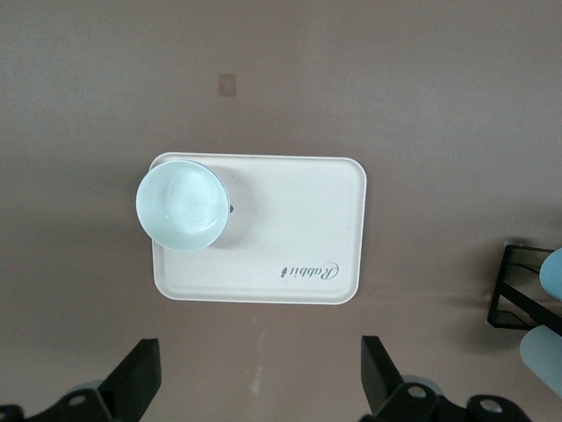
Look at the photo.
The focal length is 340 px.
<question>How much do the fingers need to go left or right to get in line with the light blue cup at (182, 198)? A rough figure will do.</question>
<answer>Left: 13 centimeters</answer>
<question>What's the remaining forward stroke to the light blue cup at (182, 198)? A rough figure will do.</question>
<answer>31 centimeters</answer>
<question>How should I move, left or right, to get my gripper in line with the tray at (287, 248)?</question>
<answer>Right</answer>
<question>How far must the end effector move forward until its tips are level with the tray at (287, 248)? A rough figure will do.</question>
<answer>34 centimeters</answer>
